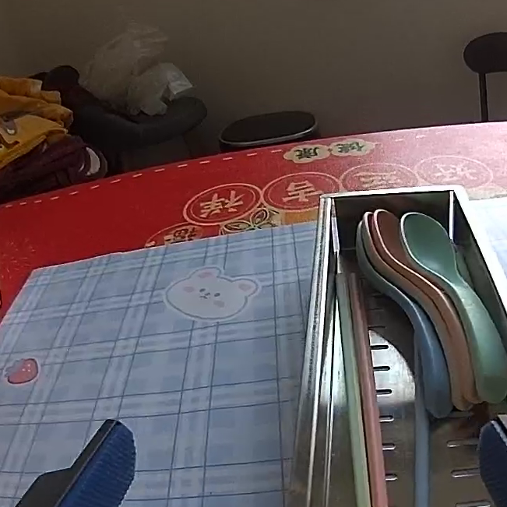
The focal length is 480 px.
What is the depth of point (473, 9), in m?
1.05
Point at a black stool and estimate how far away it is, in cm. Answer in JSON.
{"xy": [269, 128], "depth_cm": 106.7}
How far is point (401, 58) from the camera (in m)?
1.12
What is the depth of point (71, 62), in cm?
104.4
